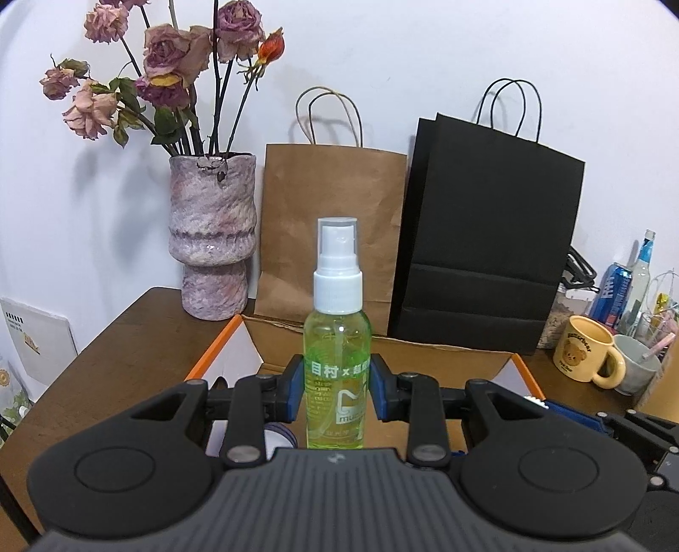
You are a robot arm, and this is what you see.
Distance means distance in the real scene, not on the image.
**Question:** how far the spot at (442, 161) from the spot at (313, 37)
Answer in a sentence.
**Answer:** The distance of the spot at (442, 161) from the spot at (313, 37) is about 28.5 cm.

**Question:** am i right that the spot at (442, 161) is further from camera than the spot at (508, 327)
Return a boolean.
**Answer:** False

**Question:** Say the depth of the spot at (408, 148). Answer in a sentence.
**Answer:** Looking through the camera, the spot at (408, 148) is about 45.2 cm away.

